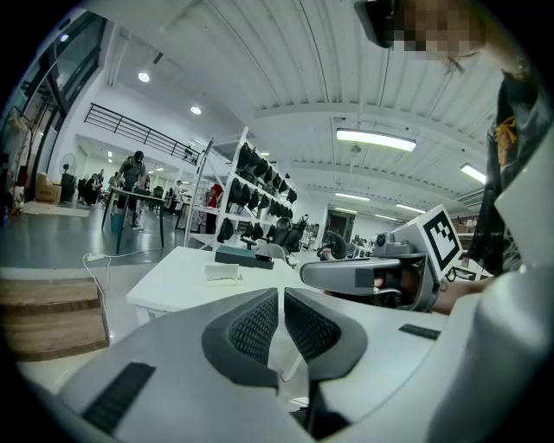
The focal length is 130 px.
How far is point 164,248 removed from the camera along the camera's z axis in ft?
5.27

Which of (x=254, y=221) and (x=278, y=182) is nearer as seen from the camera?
(x=254, y=221)

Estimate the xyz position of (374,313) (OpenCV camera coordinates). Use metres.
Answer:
(0.053, 0.050, 0.055)

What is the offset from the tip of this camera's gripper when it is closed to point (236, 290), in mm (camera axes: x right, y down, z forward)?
(-186, 226, 384)

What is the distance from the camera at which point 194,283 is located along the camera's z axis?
0.45 meters

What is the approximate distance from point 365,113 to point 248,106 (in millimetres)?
1783

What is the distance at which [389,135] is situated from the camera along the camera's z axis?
126.0 cm

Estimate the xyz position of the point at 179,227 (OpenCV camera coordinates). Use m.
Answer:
(-2.529, 0.098, 2.844)

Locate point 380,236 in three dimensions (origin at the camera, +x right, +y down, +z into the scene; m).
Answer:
(0.152, 0.020, 0.168)

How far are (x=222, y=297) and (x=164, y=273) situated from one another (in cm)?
28.1

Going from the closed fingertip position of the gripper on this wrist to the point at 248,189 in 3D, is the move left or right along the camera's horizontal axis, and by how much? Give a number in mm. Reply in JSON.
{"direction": "left", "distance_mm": 351}

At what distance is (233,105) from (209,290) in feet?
7.96

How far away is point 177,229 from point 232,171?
268.8cm

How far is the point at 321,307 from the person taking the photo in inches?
2.82

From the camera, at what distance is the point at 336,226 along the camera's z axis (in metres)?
5.26

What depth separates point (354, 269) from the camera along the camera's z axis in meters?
0.12

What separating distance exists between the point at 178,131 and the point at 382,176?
25.832ft

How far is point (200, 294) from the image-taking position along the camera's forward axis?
0.40 m

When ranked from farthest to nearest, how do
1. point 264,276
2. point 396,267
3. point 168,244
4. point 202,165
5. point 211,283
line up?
1. point 168,244
2. point 202,165
3. point 264,276
4. point 211,283
5. point 396,267

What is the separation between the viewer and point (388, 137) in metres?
1.27

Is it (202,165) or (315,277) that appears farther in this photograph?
(202,165)

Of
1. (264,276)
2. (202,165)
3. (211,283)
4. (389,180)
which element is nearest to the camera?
(211,283)

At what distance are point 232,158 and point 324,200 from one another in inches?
161.41

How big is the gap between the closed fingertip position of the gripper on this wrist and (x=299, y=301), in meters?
0.02

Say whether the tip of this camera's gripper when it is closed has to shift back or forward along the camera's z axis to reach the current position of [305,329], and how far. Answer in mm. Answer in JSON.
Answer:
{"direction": "back", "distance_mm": 33}

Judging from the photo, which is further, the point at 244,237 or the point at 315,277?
the point at 244,237

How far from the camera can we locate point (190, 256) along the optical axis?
68.3cm
